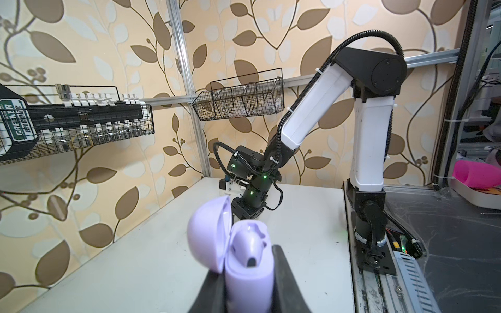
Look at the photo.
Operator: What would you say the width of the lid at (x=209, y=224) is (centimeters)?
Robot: The lid at (x=209, y=224): about 2.0 cm.
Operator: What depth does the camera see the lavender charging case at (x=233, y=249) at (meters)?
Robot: I'd estimate 0.084 m.
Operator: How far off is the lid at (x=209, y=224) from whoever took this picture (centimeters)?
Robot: The depth is 8.2 cm.
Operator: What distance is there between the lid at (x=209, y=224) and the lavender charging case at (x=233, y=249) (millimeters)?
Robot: 17 mm or so.
